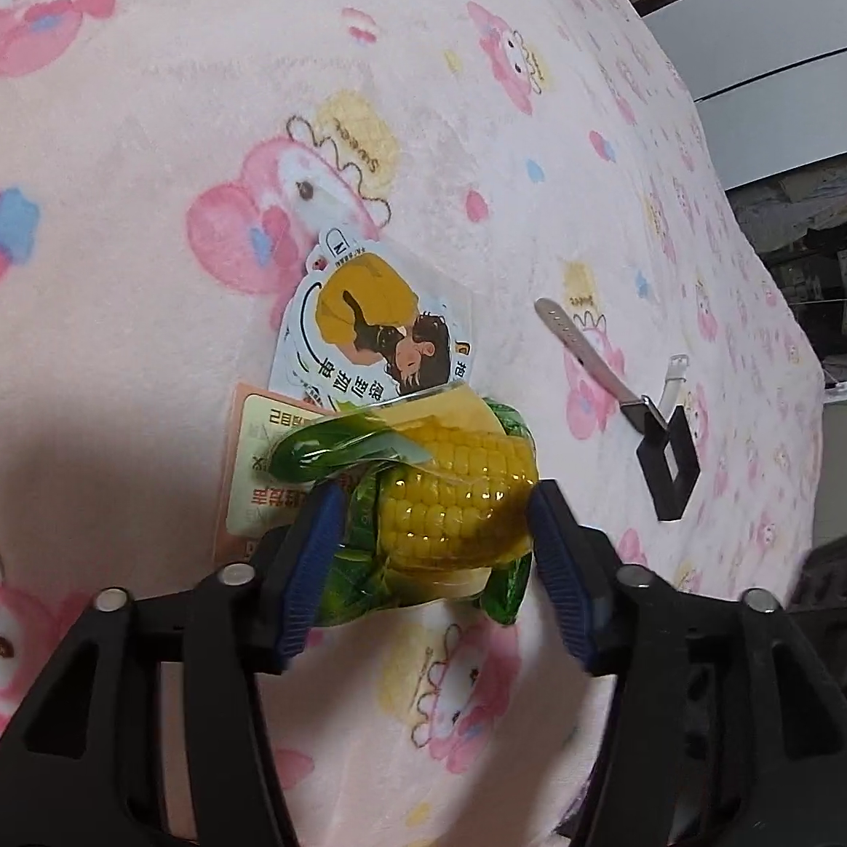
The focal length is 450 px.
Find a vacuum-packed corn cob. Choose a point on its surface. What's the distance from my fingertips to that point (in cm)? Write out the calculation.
Where the fingertips would meet: pixel (430, 492), depth ≈ 13.1 cm
Vacuum-packed corn cob: pixel (455, 510), depth ≈ 12.3 cm
Forward = object depth - fingertip depth = 12.3 - 13.1 = -0.8 cm
Right of the fingertips ≈ 0.7 cm
Down from the fingertips ≈ 0.3 cm
Total distance = √(forward² + right² + down²) = √((-0.8)² + 0.7² + 0.3²) = 1.1 cm
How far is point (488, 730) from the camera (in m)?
0.17
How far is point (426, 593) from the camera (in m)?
0.13
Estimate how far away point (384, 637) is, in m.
0.14
